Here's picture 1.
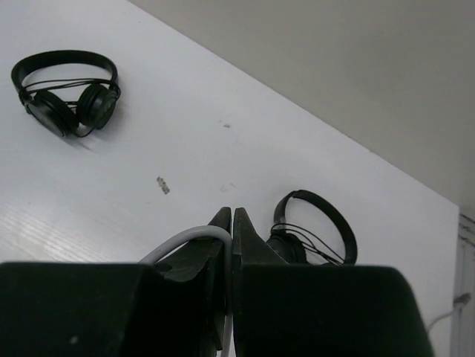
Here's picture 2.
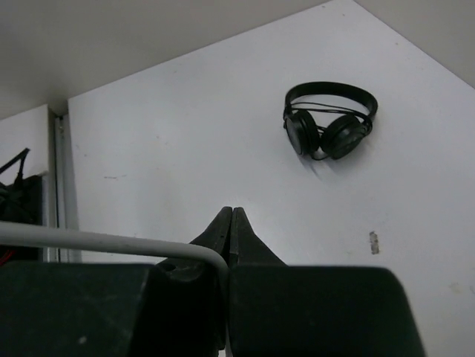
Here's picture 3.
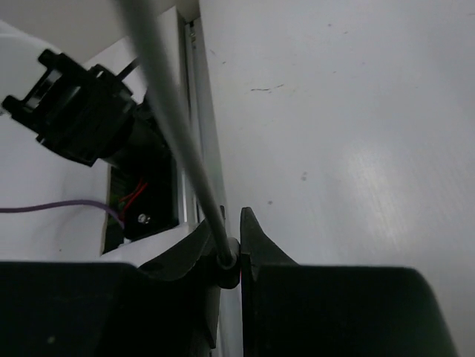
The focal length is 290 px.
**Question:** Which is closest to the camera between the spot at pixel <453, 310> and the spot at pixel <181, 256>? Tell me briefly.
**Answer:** The spot at pixel <181, 256>, I think.

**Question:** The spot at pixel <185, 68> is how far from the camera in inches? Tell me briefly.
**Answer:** Around 17.1 inches.

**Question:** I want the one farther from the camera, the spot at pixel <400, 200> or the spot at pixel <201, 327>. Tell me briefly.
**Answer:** It's the spot at pixel <400, 200>.

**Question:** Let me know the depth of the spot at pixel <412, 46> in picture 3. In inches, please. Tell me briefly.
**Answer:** 10.8 inches or so.

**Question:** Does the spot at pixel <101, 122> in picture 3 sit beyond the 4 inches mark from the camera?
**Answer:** yes

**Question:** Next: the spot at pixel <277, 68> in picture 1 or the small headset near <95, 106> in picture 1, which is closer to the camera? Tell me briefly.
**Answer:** The small headset near <95, 106> in picture 1, by the look of it.

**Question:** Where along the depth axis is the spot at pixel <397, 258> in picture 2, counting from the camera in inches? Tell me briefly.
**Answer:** That's 14.4 inches.

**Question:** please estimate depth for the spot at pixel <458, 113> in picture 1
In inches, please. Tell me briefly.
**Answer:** Roughly 18.7 inches from the viewpoint.

